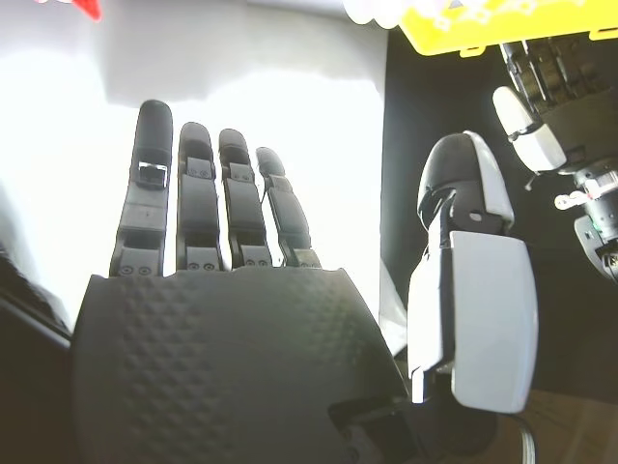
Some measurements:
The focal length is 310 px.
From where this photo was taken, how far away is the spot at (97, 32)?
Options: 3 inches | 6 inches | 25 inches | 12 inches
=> 12 inches
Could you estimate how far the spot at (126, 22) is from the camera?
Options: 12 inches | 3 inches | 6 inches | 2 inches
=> 12 inches
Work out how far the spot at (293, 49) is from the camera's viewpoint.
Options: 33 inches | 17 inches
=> 17 inches
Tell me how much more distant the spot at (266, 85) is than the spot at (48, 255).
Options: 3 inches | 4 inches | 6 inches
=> 4 inches
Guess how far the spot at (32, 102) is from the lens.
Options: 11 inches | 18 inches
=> 11 inches
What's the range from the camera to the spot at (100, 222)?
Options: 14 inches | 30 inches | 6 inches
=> 14 inches
